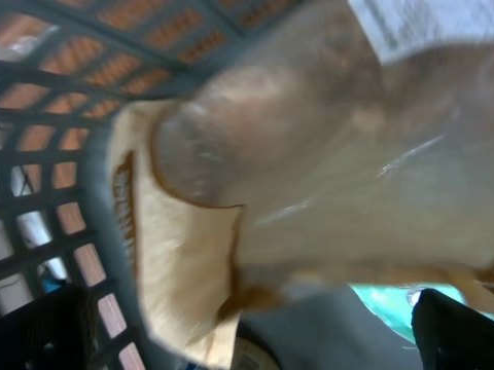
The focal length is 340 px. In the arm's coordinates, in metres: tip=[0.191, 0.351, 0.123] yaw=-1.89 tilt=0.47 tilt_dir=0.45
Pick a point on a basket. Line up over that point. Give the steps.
Basket: pixel (37, 65)
Where the gripper would land: (308, 226)
Offset right in the image ≈ -0.095 m
Offset up in the image ≈ 0.076 m
Image right, in the arm's axes = (cos(yaw), sin(yaw)) = (cos(-1.89), sin(-1.89)) = (-0.314, -0.949)
Image up, in the arm's axes = (-sin(yaw), cos(yaw)) = (0.949, -0.314)
Move = offset right × image right + offset up × image up = -0.095 × (-0.314, -0.949) + 0.076 × (0.949, -0.314) = (0.102, 0.066) m
New position = tip + move = (0.191, 0.351) + (0.102, 0.066) = (0.293, 0.417) m
Length of the move = √(0.102² + 0.066²) = 0.121 m
Already lined up (within 0.02 m)? 0.121 ≥ 0.02, so no
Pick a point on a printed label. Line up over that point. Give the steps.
Printed label: pixel (410, 26)
Where the gripper would land: (308, 226)
Offset right in the image ≈ 0.046 m
Offset up in the image ≈ 0.099 m
Image right, in the arm's axes = (cos(yaw), sin(yaw)) = (cos(-1.89), sin(-1.89)) = (-0.314, -0.949)
Image up, in the arm's axes = (-sin(yaw), cos(yaw)) = (0.949, -0.314)
Move = offset right × image right + offset up × image up = 0.046 × (-0.314, -0.949) + 0.099 × (0.949, -0.314) = (0.080, -0.075) m
New position = tip + move = (0.191, 0.351) + (0.080, -0.075) = (0.271, 0.276) m
Length of the move = √(0.080² + (-0.075)²) = 0.110 m
Already lined up (within 0.02 m)? 0.110 ≥ 0.02, so no
